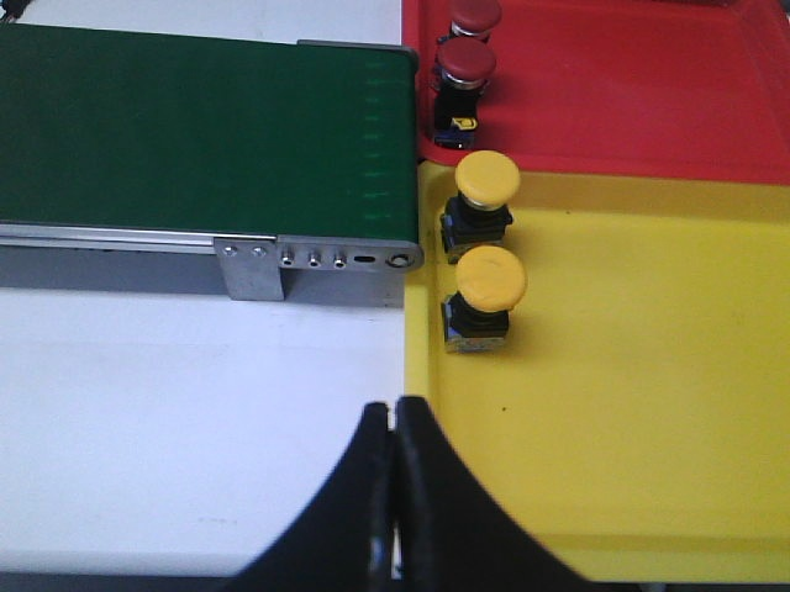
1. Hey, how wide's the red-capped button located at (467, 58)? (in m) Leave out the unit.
0.037
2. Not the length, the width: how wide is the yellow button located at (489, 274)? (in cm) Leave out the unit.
3.7
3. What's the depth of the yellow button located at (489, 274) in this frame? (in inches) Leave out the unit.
12.4
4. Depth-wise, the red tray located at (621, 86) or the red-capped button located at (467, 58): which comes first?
red-capped button
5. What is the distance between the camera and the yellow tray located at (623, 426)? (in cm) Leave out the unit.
35.7
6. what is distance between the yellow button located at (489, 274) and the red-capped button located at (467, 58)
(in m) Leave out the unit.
0.159
